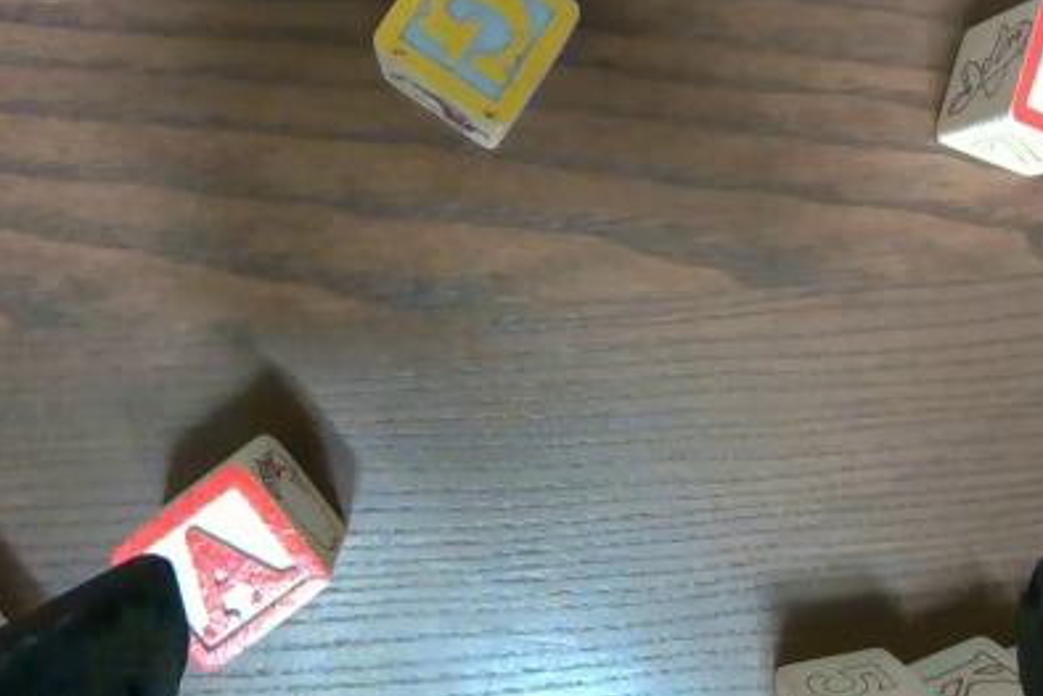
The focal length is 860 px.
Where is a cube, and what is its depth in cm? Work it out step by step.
Pixel: (231, 554)
Opposite edges: (188, 490), (286, 618)
Size in pixels = sqrt((286 - 188)**2 + (618 - 490)**2) = 161 px
Physical size ~ 3.1 cm
Distance from the camera = focal length * physical size / size in pixels = 860 * 3.1 / 161 = 16.6 cm
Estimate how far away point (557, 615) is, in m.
0.20
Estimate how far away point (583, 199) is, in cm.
20.2
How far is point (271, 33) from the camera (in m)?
0.19
